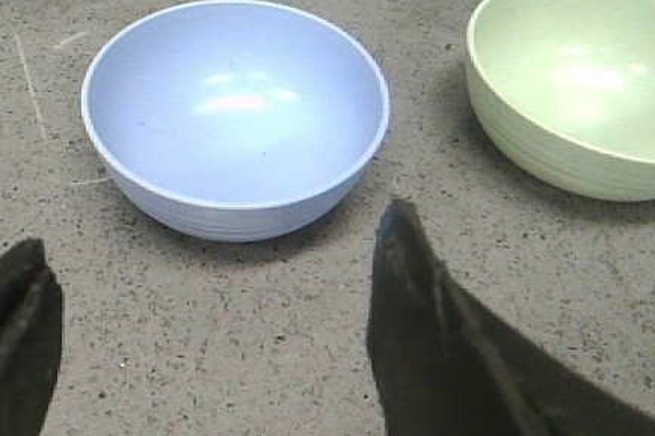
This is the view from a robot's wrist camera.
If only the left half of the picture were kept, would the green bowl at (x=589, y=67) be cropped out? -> yes
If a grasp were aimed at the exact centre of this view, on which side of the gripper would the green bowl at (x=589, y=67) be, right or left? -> right
